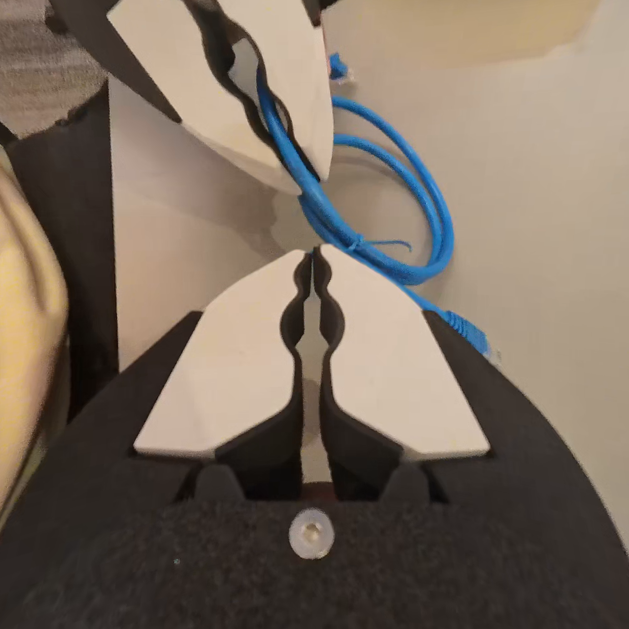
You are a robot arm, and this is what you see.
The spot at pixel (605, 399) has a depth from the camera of 0.200 m.
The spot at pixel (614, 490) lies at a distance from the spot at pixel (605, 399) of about 0.044 m.
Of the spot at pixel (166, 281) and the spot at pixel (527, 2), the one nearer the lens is the spot at pixel (166, 281).
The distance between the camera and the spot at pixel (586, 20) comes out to 0.284 m.
